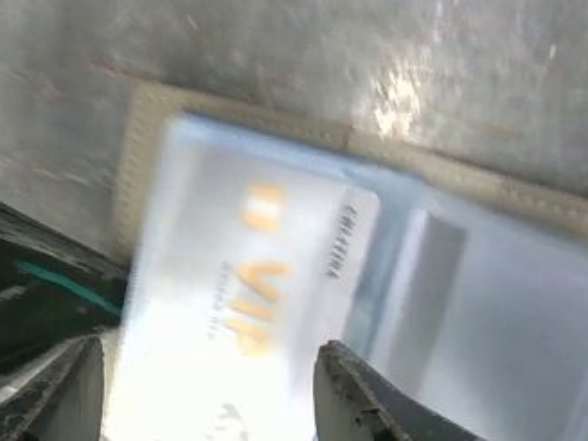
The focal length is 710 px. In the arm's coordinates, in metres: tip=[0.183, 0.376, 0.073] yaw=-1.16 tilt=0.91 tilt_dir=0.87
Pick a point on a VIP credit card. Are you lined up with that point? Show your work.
VIP credit card: pixel (252, 252)
Where the gripper would land if lowered straight down: (277, 330)
Offset right in the image ≈ -0.006 m
Offset up in the image ≈ 0.020 m
Image right, in the arm's axes = (cos(yaw), sin(yaw)) = (cos(-1.16), sin(-1.16)) = (0.399, -0.917)
Image up, in the arm's axes = (-sin(yaw), cos(yaw)) = (0.917, 0.399)
Move = offset right × image right + offset up × image up = -0.006 × (0.399, -0.917) + 0.020 × (0.917, 0.399) = (0.016, 0.013) m
Target = tip + move = (0.183, 0.376) + (0.016, 0.013) = (0.199, 0.389) m
Distance to move = √(0.016² + 0.013²) = 0.021 m
Lined up (within 0.02 m)? 0.021 ≥ 0.02, so no
